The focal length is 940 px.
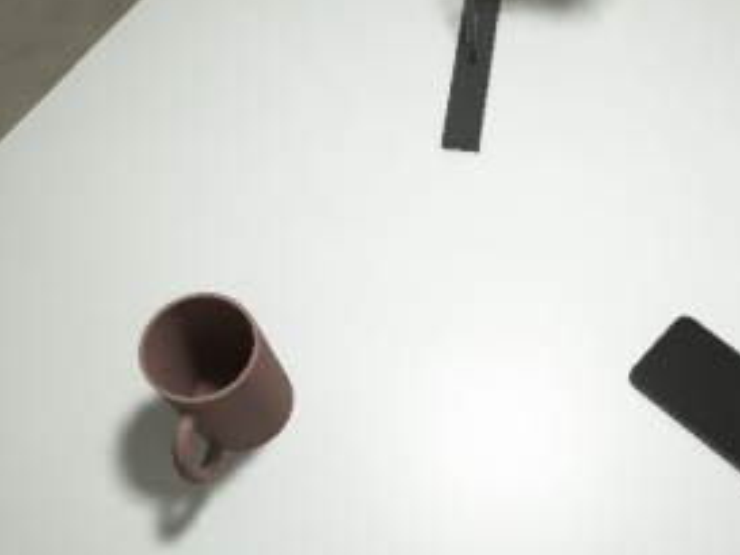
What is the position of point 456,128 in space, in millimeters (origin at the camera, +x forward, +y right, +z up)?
(751, 70, 115)

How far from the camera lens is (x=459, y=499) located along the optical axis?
0.63m

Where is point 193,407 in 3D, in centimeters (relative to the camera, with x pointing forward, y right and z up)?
(58.3, -10.4, -7.9)

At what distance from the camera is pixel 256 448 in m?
0.66

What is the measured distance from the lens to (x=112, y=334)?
719mm

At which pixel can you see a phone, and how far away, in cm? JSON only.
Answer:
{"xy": [735, 410], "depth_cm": 62.0}

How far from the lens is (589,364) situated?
2.163 ft

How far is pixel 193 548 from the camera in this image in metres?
0.64

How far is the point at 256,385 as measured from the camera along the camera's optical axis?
0.60m

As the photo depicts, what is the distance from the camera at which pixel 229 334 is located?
658mm

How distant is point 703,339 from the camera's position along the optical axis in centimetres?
64.7

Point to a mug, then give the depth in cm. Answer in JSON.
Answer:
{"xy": [204, 364], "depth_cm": 68.0}
